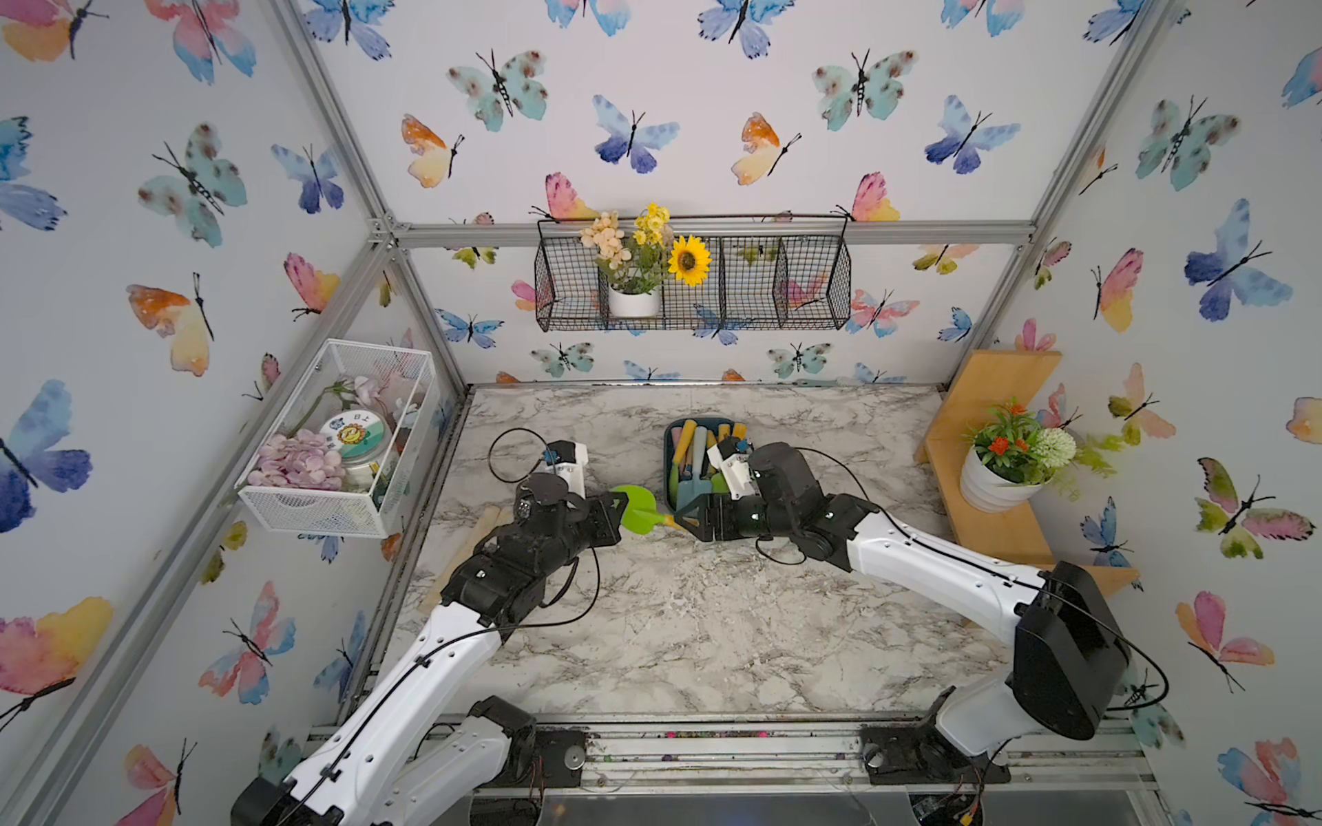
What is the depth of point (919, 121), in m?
0.837
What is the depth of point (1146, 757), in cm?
75.4
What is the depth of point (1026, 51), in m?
0.762
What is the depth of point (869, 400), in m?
1.217
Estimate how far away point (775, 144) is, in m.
0.862
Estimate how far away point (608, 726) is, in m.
0.793
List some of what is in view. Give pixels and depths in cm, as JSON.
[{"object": "round green tin", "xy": [359, 436], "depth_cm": 66.7}, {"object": "red flower plant white pot", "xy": [1006, 462], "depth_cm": 83.2}, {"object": "pink artificial flowers", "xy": [304, 459], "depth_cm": 60.8}, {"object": "sunflower bouquet white pot", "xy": [636, 256], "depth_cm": 88.0}, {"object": "white wire mesh basket", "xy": [345, 449], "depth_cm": 65.2}]
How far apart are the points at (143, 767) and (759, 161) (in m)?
1.116
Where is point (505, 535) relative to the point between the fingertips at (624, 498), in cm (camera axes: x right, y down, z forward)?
-10.8, 1.8, -20.0
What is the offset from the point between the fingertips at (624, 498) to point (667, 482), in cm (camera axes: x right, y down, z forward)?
5.6, -0.3, 23.0
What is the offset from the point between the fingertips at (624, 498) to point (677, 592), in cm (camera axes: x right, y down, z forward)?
7.6, 18.5, 15.3
